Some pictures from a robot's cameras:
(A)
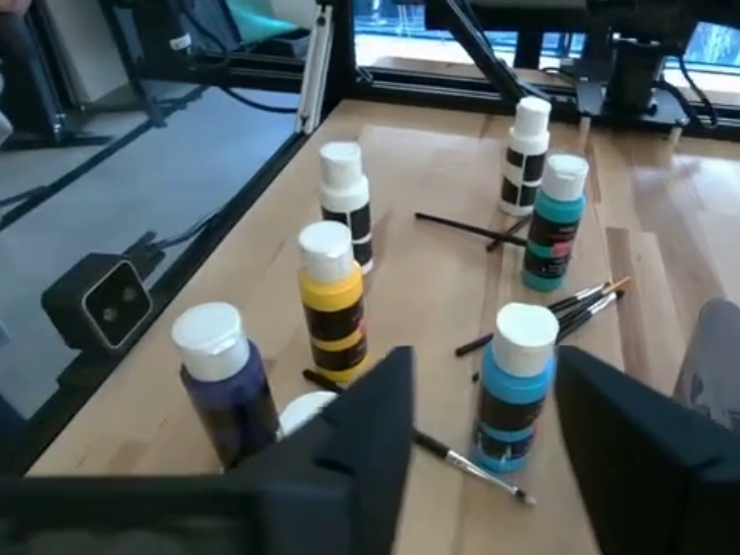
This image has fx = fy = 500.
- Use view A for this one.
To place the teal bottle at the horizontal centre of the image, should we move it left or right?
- Left.
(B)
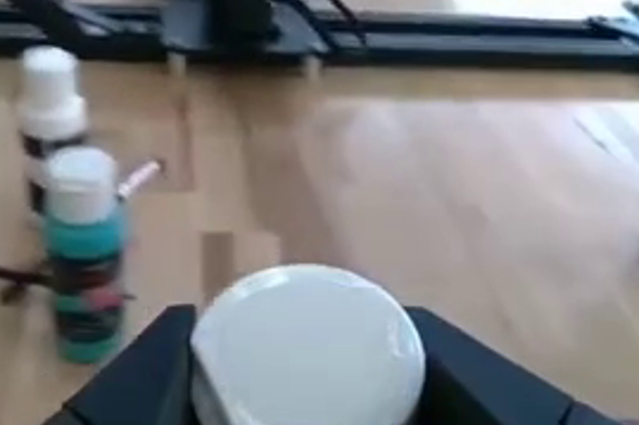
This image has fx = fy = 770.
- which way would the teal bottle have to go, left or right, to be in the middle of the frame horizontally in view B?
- Right.
